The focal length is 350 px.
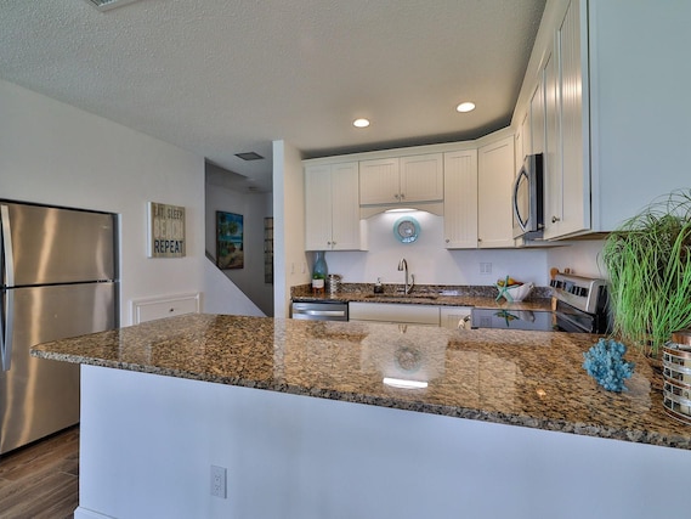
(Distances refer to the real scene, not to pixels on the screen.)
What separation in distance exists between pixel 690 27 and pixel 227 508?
223 cm

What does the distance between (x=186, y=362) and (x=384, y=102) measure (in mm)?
2325

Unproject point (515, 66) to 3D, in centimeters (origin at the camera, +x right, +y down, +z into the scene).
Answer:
(107, -121, 217)

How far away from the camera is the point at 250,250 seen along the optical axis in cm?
619

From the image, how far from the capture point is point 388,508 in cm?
106

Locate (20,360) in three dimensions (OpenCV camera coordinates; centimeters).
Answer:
(-224, 70, 244)

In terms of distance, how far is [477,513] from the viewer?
970mm

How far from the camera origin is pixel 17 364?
2.42 metres

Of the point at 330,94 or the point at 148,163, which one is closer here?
the point at 330,94

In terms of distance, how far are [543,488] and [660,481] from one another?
25cm

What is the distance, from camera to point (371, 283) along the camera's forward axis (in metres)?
4.07

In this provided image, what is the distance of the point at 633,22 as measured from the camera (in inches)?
42.5

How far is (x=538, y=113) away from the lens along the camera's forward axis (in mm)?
1876

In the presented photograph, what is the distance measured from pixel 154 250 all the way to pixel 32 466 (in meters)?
1.82

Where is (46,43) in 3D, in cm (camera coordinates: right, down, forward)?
(-166, -120, 197)

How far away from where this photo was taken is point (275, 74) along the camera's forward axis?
2.28m

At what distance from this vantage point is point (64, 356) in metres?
1.31

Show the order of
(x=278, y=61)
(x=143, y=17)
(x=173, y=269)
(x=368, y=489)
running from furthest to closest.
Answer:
(x=173, y=269) > (x=278, y=61) > (x=143, y=17) > (x=368, y=489)

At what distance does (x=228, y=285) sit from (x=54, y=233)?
195 cm

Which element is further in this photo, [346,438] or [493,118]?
[493,118]

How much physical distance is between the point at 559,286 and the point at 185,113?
10.2 feet

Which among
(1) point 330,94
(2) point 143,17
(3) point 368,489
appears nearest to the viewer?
(3) point 368,489

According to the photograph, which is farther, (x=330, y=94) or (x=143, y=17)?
(x=330, y=94)
